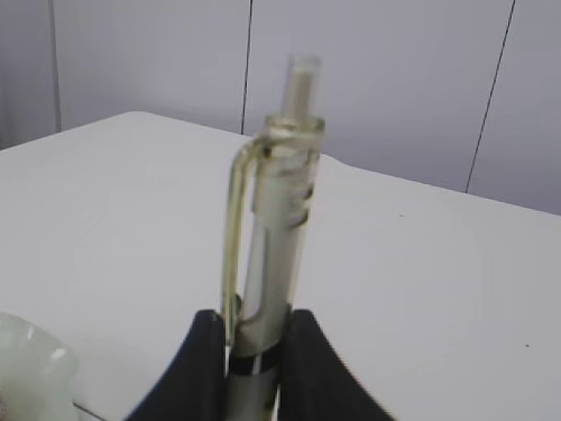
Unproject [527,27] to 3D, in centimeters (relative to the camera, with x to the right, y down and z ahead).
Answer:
(35.1, -26.0, 80.5)

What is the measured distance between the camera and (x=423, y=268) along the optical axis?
0.593 metres

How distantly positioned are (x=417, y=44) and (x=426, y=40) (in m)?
0.014

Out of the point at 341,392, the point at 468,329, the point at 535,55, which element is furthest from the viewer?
the point at 535,55

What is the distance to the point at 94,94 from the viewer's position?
1.177 m

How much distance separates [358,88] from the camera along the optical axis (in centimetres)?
93.1

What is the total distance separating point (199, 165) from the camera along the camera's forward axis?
32.32 inches

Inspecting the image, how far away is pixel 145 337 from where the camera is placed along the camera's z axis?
0.451 m

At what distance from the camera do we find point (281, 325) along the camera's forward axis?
108 mm

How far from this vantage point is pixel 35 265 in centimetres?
53.7

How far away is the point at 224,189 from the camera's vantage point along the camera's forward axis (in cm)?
74.8

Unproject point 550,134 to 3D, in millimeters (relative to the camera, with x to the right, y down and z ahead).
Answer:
(401, -114, 846)

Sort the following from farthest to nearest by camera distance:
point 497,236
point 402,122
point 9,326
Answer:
point 402,122 → point 497,236 → point 9,326

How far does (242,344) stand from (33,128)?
1.353 meters

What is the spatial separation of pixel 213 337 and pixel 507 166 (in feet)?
2.857

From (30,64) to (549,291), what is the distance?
1.138 m

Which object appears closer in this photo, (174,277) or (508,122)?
(174,277)

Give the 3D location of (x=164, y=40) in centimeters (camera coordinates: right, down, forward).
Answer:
(-22.3, -32.6, 105.2)

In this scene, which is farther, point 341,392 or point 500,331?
point 500,331

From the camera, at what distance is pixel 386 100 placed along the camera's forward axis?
36.20 inches

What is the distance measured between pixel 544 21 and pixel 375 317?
21.35 inches

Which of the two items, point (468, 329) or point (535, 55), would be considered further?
point (535, 55)

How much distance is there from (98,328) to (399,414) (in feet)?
0.817
